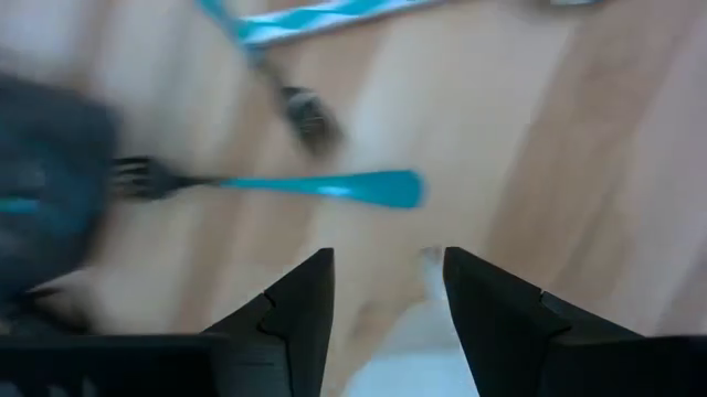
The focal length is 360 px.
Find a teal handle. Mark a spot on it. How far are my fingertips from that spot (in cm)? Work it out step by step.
Where the fingertips would meet: pixel (390, 264), depth ≈ 11.0 cm
Teal handle: pixel (391, 189), depth ≈ 19.7 cm
Forward = object depth - fingertip depth = 19.7 - 11.0 = 8.7 cm
Right of the fingertips ≈ 0.9 cm
Down from the fingertips ≈ -2.6 cm
Total distance = √(forward² + right² + down²) = √(8.7² + 0.9² + (-2.6)²) = 9.1 cm
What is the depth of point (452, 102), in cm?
18.8
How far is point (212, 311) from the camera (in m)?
0.231
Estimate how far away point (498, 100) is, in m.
0.182
